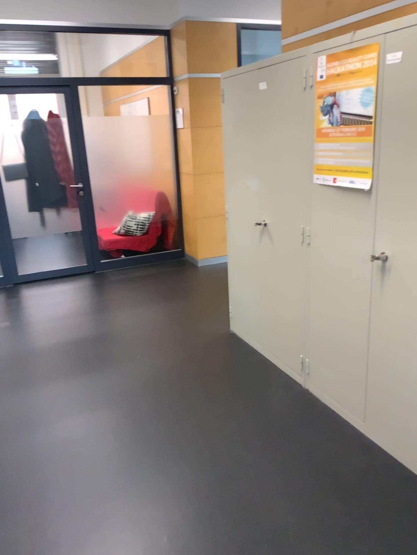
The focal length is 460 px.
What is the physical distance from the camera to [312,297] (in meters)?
2.55

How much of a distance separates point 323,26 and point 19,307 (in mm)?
3508

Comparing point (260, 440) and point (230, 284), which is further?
point (230, 284)

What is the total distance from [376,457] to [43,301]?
3.43 meters

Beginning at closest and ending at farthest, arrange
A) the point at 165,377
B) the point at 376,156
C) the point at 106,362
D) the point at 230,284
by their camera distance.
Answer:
the point at 376,156
the point at 165,377
the point at 106,362
the point at 230,284

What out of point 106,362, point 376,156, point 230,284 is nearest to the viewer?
point 376,156

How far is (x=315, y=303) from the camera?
2.55 metres

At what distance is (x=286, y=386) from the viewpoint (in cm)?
282

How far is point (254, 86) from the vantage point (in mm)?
2721

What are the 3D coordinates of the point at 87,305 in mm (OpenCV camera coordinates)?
(-1145, 326, 4328)

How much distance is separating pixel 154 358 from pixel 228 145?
157 cm

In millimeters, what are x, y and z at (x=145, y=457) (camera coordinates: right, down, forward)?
(-305, 916, 2242)

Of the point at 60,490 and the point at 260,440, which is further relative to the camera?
the point at 260,440

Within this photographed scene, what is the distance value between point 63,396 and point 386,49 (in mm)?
2506

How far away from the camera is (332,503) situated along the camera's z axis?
6.29 ft

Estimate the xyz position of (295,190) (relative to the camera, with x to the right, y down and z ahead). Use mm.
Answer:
(487, -448, 2533)

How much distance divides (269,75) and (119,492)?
227cm

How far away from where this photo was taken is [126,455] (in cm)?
226

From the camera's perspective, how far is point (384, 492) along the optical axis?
1.96m

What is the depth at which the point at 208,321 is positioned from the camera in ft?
12.6

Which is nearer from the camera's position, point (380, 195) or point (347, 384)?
point (380, 195)

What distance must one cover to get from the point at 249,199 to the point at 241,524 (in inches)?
75.2

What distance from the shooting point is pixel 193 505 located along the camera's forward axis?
1.94 metres
